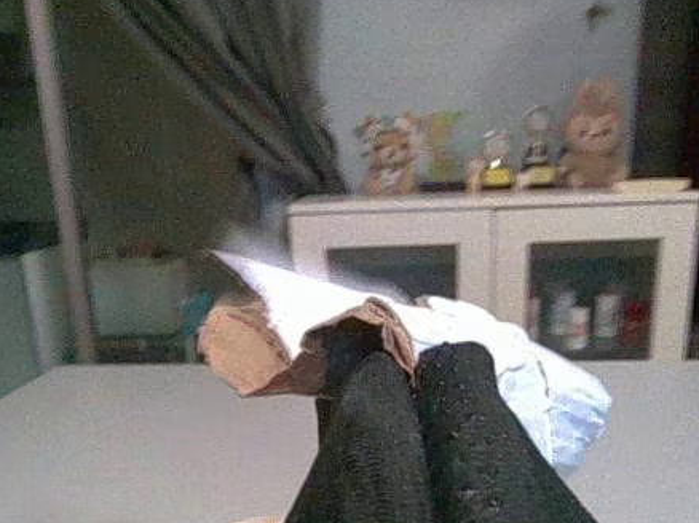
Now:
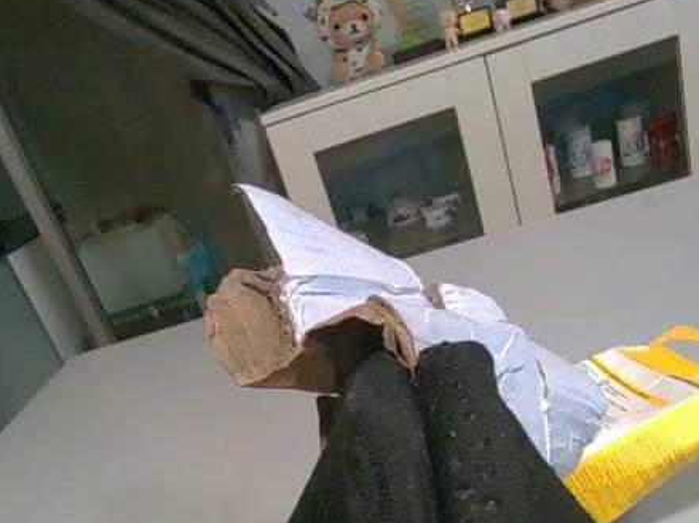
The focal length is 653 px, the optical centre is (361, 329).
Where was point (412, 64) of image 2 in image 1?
[433, 197]
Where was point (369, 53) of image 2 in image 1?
[400, 176]
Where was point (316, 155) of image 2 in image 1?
[328, 251]
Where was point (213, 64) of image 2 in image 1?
[263, 147]
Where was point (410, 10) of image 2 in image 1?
[446, 151]
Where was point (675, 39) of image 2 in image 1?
[660, 241]
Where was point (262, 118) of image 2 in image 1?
[289, 207]
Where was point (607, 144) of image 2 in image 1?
[585, 312]
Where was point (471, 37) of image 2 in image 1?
[491, 188]
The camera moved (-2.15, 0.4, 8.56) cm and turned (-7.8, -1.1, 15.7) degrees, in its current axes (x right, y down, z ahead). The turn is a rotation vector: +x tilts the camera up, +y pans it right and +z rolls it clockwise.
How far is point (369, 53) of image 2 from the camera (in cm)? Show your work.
Match in image 1: (400, 176)
Lens distortion: small
Corrected for the turn = (400, 176) rotated by (7.8, 1.1, -15.7) degrees = (357, 73)
Shift in y = 73 − 53 = 20 px
Pixels from centre = 73 − 329 = -256 px
Depth = (focal length × move down − pixels from centre × move ahead) ÷ shift = (653 × 0.4 − (-256) × 8.56) ÷ 20 = (261.2 − (-2191.36)) ÷ 20 = 2452.56 ÷ 20 = 122.6 cm
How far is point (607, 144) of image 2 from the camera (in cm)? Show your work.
Match in image 1: (585, 312)
Lens distortion: small
Corrected for the turn = (585, 312) rotated by (7.8, 1.1, -15.7) degrees = (578, 159)
Shift in x = 578 − 607 = -29 px
Pixels from centre = 578 − 361 = 217 px
Depth = (focal length × move right − pixels from centre × move ahead) ÷ shift = (653 × (-2.15) − 217 × 8.56) ÷ (-29) = (-1403.95 − 1857.52) ÷ (-29) = -3261.47 ÷ (-29) = 112.5 cm
